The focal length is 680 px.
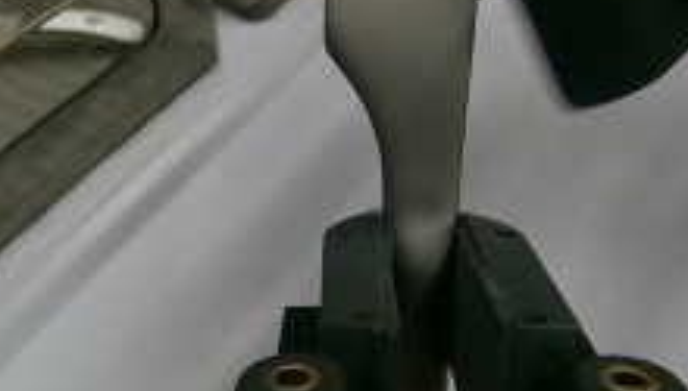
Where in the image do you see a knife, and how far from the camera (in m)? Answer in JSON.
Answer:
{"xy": [408, 89], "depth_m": 0.096}

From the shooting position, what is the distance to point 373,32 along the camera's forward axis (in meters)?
0.094

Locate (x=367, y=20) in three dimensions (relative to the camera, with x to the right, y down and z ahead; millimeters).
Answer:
(3, -24, 94)

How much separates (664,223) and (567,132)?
0.051 metres

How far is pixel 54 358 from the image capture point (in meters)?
0.192

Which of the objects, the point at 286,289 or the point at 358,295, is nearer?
the point at 358,295

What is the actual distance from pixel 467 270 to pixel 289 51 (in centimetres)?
21.3

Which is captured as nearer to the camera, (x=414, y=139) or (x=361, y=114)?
(x=414, y=139)

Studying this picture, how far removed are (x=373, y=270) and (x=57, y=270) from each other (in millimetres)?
157

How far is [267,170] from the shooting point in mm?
242

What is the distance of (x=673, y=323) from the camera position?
0.660 feet

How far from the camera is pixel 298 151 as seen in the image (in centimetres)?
24.9

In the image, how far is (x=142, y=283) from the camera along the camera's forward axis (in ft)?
0.688

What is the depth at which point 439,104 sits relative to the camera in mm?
97

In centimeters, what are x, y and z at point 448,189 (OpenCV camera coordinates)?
(1.5, -0.1, 9.9)

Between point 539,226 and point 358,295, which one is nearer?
point 358,295

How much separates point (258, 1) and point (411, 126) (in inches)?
8.50

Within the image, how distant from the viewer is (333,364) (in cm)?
7.0
